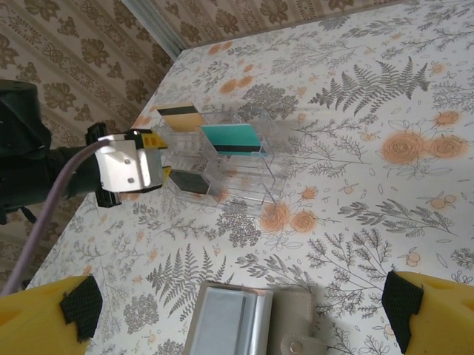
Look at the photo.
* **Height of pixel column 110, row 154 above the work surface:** 18.4 centimeters.
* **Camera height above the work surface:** 31.4 centimeters.
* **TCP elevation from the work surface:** 23.0 centimeters.
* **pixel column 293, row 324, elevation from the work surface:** 2.2 centimeters.
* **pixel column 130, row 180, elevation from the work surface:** 15.7 centimeters.
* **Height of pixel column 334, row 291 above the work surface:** 0.0 centimeters.
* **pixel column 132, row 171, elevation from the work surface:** 16.4 centimeters.
